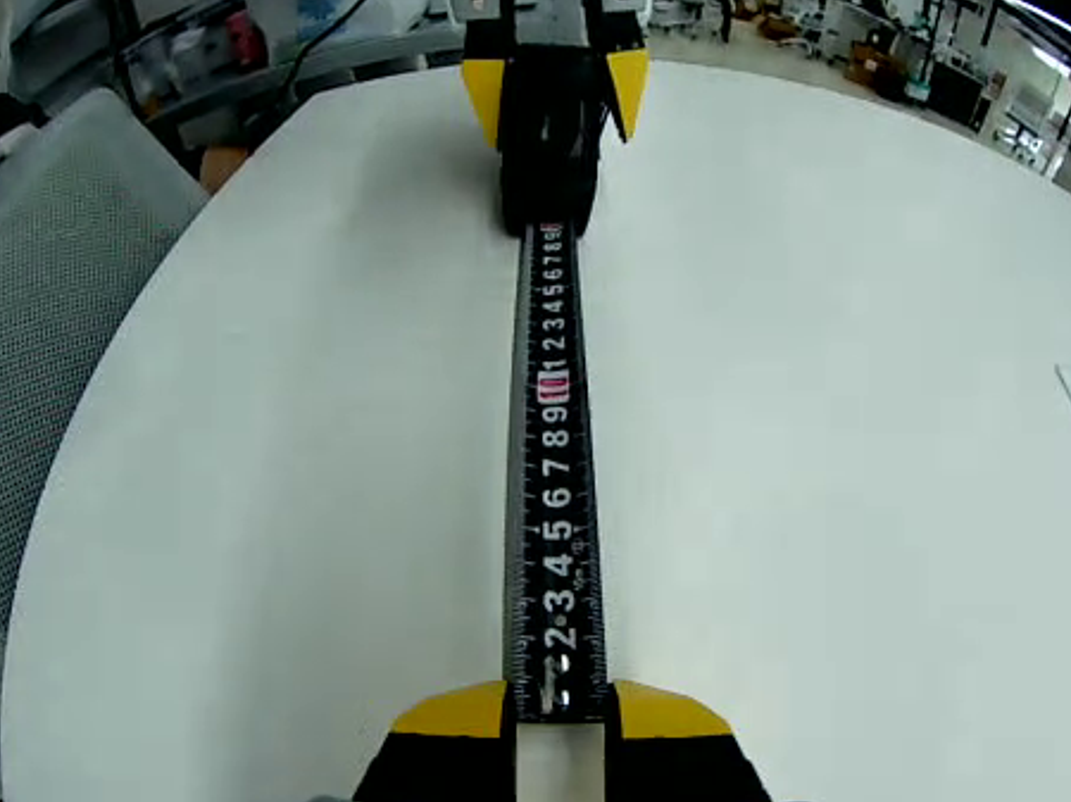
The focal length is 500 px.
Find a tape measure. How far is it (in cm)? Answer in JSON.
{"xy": [555, 641], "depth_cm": 11.7}
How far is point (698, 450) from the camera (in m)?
0.171
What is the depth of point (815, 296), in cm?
21.6
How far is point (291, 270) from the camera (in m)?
0.226
